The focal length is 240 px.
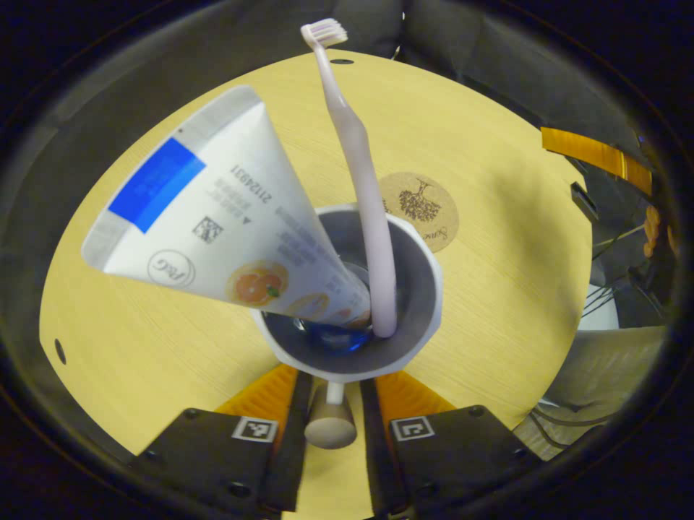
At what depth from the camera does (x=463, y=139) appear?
248 mm

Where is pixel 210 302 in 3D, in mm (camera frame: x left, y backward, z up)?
(123, -179, -43)

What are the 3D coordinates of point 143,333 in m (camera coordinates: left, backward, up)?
(0.217, -0.164, -0.089)

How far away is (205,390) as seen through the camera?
0.504ft

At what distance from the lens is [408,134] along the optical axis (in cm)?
24.1

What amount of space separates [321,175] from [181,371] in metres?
0.266

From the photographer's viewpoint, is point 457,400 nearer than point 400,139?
Yes

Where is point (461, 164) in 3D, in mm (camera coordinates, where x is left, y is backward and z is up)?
(-138, -230, 129)

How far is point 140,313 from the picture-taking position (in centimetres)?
17.0

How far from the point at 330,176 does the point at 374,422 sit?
226mm

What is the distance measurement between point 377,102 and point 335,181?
0.187 metres

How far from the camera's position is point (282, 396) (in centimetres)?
8.9

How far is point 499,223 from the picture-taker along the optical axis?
0.213 metres

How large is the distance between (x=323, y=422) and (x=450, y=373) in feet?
0.492

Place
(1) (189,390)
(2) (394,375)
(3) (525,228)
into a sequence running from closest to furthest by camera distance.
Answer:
(2) (394,375) < (1) (189,390) < (3) (525,228)

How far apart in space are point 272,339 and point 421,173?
225mm

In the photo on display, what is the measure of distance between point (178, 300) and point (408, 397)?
0.214m

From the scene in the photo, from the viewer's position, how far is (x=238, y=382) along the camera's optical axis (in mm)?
159

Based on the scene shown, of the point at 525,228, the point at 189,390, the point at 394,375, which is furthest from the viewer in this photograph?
the point at 525,228

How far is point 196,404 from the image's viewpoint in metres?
0.148

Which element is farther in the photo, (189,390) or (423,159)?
(423,159)

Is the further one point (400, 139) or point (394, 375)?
point (400, 139)

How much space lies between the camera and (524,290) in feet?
0.644
